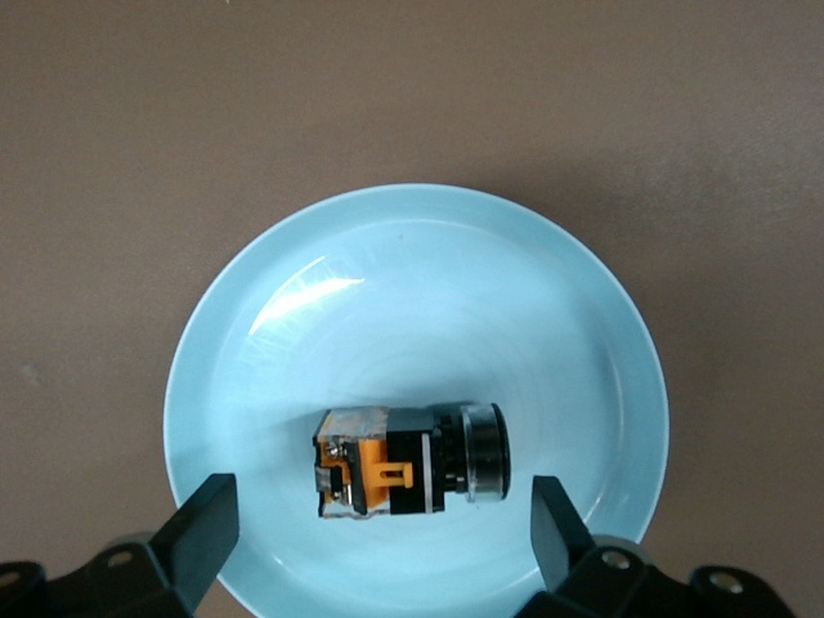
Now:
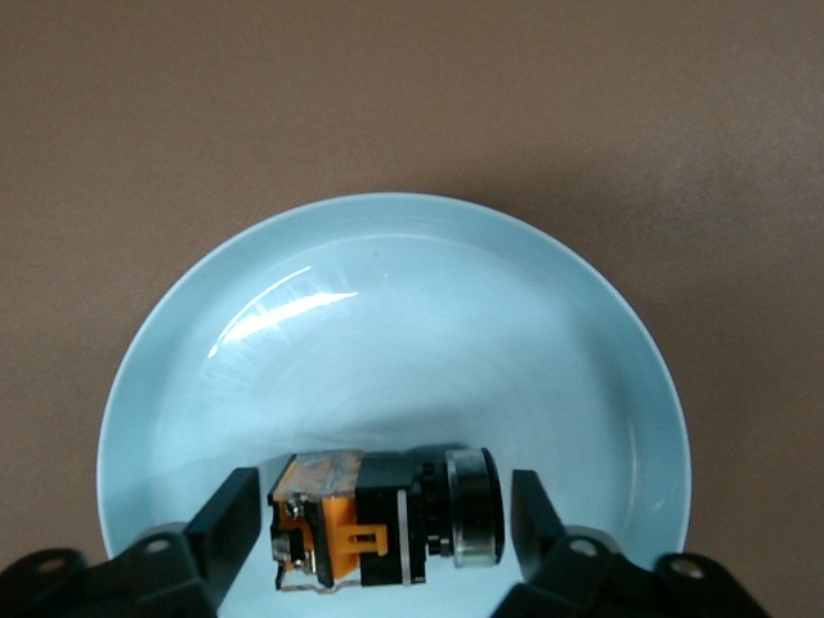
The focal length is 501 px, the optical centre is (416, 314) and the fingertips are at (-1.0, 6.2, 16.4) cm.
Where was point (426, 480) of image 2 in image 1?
[445, 428]
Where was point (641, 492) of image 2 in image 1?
[627, 444]
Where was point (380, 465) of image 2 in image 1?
[404, 416]
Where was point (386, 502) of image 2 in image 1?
[412, 443]
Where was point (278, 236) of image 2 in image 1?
[318, 220]
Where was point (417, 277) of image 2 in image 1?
[437, 256]
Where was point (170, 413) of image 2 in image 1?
[222, 373]
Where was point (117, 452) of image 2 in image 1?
[180, 404]
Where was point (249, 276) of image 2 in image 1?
[292, 254]
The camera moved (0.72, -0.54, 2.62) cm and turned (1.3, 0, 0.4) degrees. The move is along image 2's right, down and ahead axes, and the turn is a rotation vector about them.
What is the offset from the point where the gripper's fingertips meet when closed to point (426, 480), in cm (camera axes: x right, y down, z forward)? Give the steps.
In image 1: (445, 428)
Lens distortion: small
With the camera's turn undone = (445, 428) rotated by (-1.3, 0, -0.4) degrees = (446, 440)
Parallax in y = 440 - 480 = -40 px
Pixels from centre = 440 - 314 = 126 px
Depth = (focal length * move down - pixels from centre * move ahead) / parallax = (501 * (-0.54) - 126 * 2.62) / (-40) = (-270.54 - 330.12) / (-40) = -600.66 / (-40) = 15.0 cm
Right of the camera = (x - centre x) * depth / focal length = (426 - 416) * 15.0 / 501 = 0.3 cm
Down from the camera = (y - centre y) * depth / focal length = (480 - 314) * 15.0 / 501 = 5.0 cm
Offset = (right, down, depth) - fingertips = (0.3, 5.0, 15.0) - (-1.0, 6.2, 16.4) = (1.3, -1.2, -1.4) cm
Between the fingers? maybe
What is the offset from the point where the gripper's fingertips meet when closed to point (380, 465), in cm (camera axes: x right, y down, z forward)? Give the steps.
In image 1: (404, 416)
Lens distortion: small
With the camera's turn undone = (404, 416) rotated by (-1.3, 0, -0.4) degrees = (405, 428)
Parallax in y = 428 - 465 = -37 px
Pixels from centre = 428 - 314 = 114 px
Depth = (focal length * move down - pixels from centre * move ahead) / parallax = (501 * (-0.54) - 114 * 2.62) / (-37) = (-270.54 - 298.68) / (-37) = -569.22 / (-37) = 15.4 cm
Right of the camera = (x - centre x) * depth / focal length = (380 - 416) * 15.4 / 501 = -1.1 cm
Down from the camera = (y - centre y) * depth / focal length = (465 - 314) * 15.4 / 501 = 4.6 cm
Offset = (right, down, depth) - fingertips = (-1.1, 4.6, 15.4) - (-1.0, 6.2, 16.4) = (-0.1, -1.6, -1.0) cm
Between the fingers? maybe
